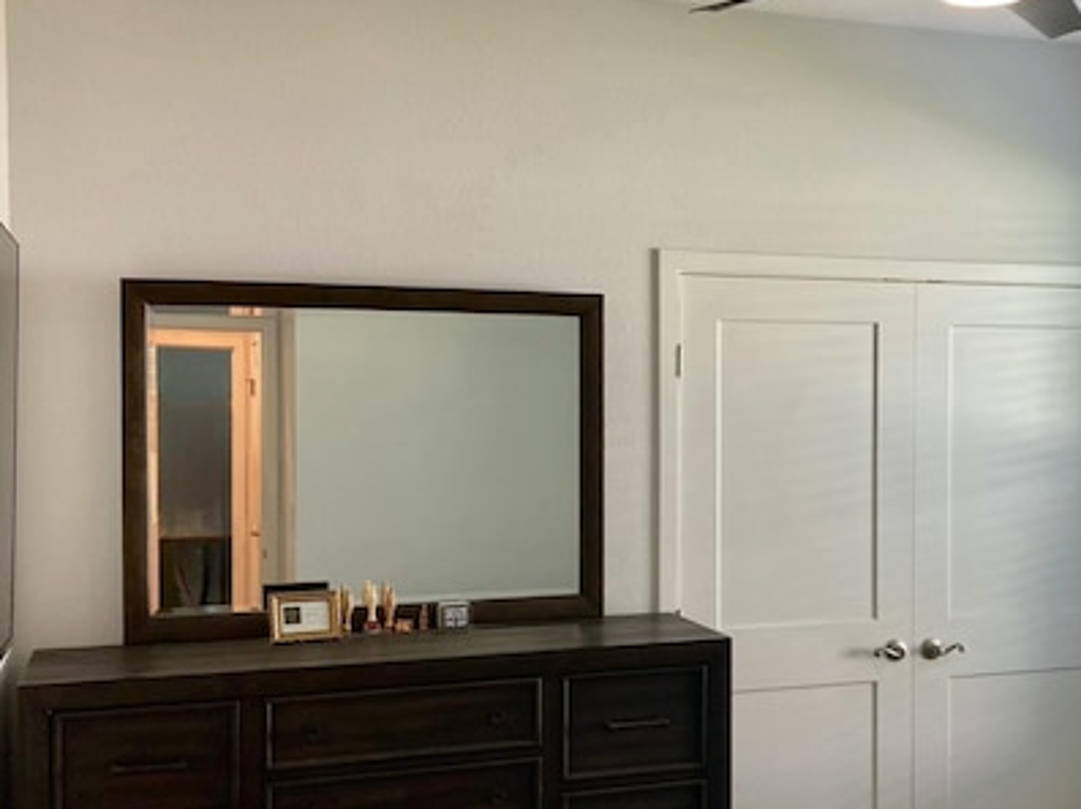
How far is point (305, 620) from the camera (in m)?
3.312
